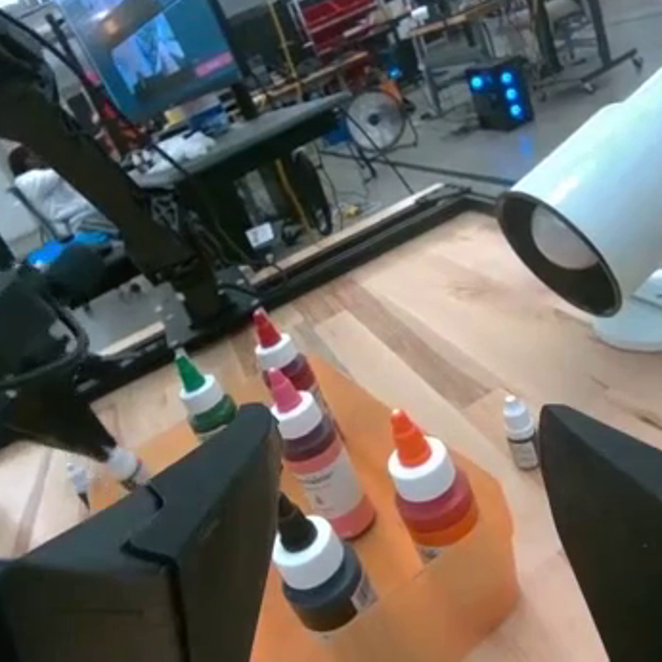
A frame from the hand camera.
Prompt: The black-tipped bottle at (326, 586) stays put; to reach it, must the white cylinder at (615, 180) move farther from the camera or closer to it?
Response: closer

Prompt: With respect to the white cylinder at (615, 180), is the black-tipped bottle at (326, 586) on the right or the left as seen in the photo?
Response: left

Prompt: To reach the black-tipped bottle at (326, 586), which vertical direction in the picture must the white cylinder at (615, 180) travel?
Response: down

